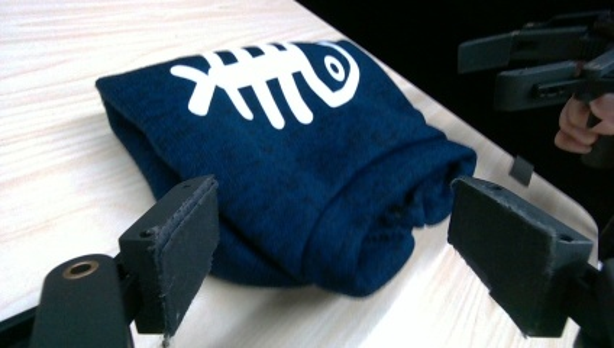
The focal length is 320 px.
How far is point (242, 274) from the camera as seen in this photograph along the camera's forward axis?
14.0 centimetres

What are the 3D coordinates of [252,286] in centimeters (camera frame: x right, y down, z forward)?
(-2.7, 5.5, 15.4)

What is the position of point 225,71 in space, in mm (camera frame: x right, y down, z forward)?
(-47, -59, 181)

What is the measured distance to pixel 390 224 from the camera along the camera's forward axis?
0.173m

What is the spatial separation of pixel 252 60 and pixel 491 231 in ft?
0.534

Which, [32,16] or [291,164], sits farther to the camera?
[32,16]

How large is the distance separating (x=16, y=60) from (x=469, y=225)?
27.0 cm

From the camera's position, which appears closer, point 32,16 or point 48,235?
point 48,235

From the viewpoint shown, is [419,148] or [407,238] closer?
[407,238]

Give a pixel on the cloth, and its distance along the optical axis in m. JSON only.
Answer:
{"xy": [290, 158], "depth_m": 0.178}

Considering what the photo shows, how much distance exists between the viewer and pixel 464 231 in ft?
0.295

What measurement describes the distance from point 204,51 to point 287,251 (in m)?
0.216

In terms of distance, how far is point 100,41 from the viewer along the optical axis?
0.238 meters

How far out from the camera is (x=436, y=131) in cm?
22.6

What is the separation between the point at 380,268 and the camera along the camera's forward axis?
143 millimetres

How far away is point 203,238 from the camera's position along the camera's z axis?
8.4 centimetres

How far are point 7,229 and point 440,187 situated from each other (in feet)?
0.754

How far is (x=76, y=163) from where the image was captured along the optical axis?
0.166 m
